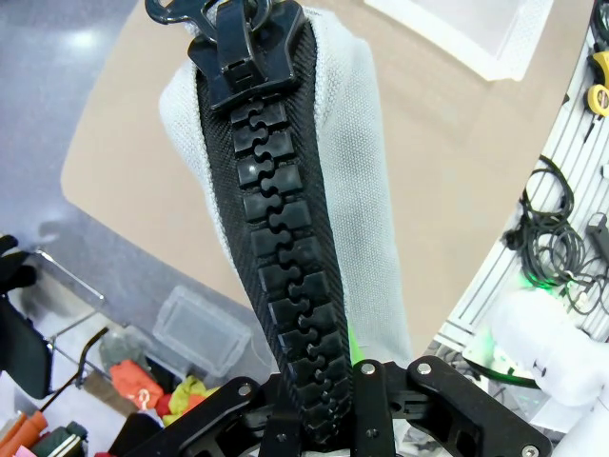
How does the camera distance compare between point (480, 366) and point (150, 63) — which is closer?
point (150, 63)

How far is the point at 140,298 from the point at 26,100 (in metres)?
1.209

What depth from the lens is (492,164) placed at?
40.9 cm

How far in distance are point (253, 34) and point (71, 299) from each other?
1.882m

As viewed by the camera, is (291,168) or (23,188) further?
(23,188)

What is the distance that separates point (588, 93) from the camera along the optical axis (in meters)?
0.470

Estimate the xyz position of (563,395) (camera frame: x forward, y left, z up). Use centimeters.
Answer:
(37.2, -38.4, -24.1)

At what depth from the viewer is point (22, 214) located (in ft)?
4.564

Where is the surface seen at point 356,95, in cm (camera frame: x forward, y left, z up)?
(10.1, -1.5, 4.3)

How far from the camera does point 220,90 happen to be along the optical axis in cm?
7.5

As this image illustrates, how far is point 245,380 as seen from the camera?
0.104m

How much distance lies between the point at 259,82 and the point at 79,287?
5.984 ft

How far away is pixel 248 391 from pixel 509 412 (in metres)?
0.077

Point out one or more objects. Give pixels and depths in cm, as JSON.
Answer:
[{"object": "pouch", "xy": [365, 190], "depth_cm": 11.7}]

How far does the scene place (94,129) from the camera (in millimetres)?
409

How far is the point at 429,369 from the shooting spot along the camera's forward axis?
0.324ft

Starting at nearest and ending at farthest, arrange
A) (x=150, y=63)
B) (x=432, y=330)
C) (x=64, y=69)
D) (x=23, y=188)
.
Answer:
(x=150, y=63) < (x=432, y=330) < (x=64, y=69) < (x=23, y=188)

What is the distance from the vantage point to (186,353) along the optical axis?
4.997 ft
